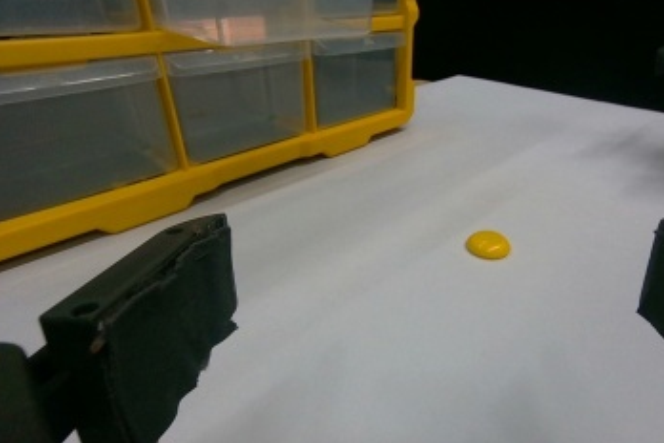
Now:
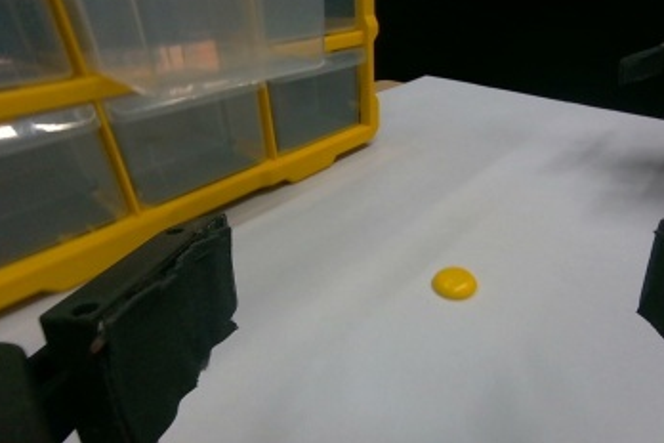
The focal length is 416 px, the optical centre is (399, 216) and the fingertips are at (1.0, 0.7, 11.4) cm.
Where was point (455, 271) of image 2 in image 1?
[489, 234]
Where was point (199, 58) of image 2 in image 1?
[250, 29]
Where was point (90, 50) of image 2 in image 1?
[159, 5]
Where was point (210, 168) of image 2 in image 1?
[254, 135]
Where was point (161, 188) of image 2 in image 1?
[207, 149]
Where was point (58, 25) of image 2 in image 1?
out of view
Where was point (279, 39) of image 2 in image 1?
[326, 15]
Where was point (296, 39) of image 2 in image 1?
[343, 16]
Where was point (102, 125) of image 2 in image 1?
[161, 76]
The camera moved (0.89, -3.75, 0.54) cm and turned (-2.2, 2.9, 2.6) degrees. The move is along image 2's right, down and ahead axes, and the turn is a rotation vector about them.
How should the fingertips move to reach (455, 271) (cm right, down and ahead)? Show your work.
In image 1: (489, 234)
Lens distortion: small
Corrected for the turn = (489, 234) rotated by (2.2, -2.9, -2.6) degrees = (467, 214)
Shift in y = 214 - 271 = -57 px
Pixels from centre = 214 - 216 = -2 px
Depth = (focal length * move down - pixels from centre * move ahead) / shift = (416 * (-3.75) - (-2) * 0.54) / (-57) = (-1560 - (-1.08)) / (-57) = -1558.92 / (-57) = 27.3 cm
Right of the camera = (x - centre x) * depth / focal length = (455 - 399) * 27.3 / 416 = 3.7 cm
Down from the camera = (y - centre y) * depth / focal length = (271 - 216) * 27.3 / 416 = 3.6 cm
From the fingertips = (right, down, depth) - fingertips = (3.7, 3.6, 27.3) - (1.0, 0.7, 11.4) = (2.7, 2.9, 15.9) cm
Would the fingertips close on that exact spot? no
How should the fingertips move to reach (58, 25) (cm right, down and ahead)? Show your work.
In image 1: out of view, so can't triangulate
Depth: about 22.8 cm
Right of the camera: about -18.9 cm
Down from the camera: about -10.6 cm
From the fingertips = (right, down, depth) - fingertips = (-18.9, -10.6, 22.8) - (1.0, 0.7, 11.4) = (-19.9, -11.3, 11.4) cm
Would the fingertips close on that exact spot? no
